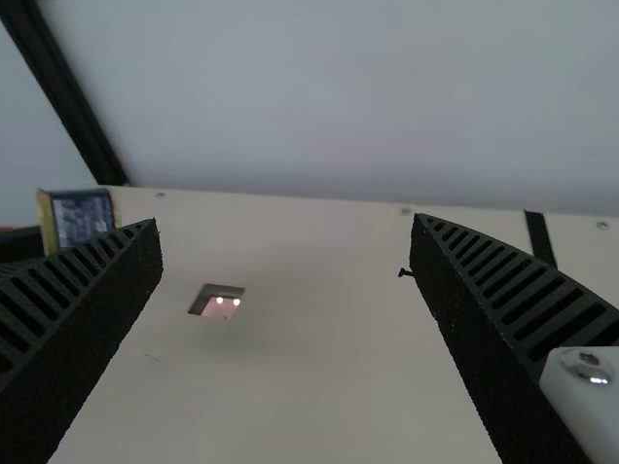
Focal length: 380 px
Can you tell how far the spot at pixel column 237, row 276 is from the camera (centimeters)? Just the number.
52.0
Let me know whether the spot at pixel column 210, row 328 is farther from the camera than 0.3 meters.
yes
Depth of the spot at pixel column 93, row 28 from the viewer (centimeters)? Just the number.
57.7
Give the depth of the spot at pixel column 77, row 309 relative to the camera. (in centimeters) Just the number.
8.0
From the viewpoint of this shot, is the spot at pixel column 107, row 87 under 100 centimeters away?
yes
